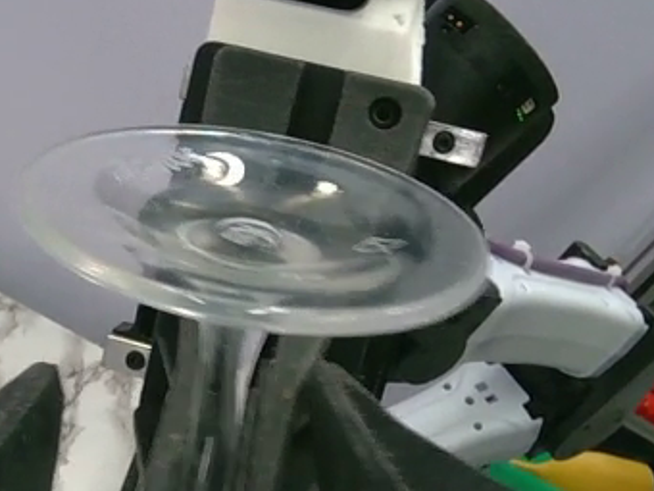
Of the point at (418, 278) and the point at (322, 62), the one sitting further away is the point at (322, 62).
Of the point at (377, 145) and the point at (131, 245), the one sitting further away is the point at (377, 145).
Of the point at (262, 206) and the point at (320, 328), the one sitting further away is the point at (262, 206).
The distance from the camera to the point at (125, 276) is 3.8 inches.
